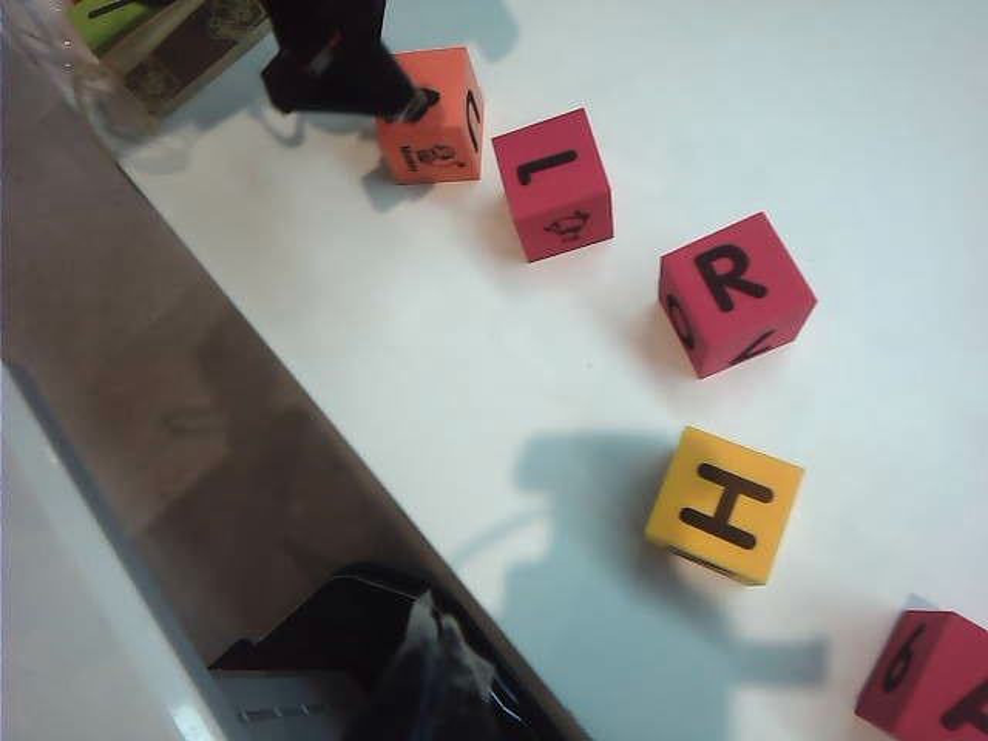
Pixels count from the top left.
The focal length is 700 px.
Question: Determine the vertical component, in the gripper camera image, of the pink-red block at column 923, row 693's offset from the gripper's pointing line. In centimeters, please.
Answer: 15.4 cm down.

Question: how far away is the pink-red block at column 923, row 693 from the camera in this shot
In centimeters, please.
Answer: 25.7 cm.

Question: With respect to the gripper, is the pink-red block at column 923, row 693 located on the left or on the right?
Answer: Right.

